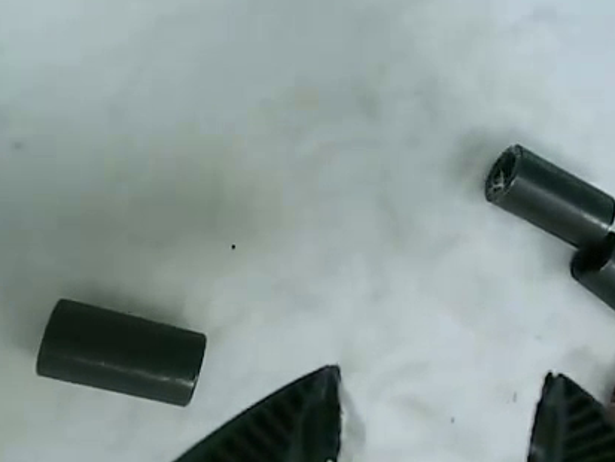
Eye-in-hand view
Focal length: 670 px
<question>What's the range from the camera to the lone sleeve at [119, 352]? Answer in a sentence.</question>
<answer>The range from the camera to the lone sleeve at [119, 352] is 0.148 meters.</answer>
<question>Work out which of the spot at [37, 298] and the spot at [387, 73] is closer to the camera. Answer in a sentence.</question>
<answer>Out of the spot at [37, 298] and the spot at [387, 73], closest to the camera is the spot at [37, 298].</answer>
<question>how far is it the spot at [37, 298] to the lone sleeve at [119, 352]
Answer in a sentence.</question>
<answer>Going straight from the spot at [37, 298] to the lone sleeve at [119, 352] covers 0.025 meters.</answer>
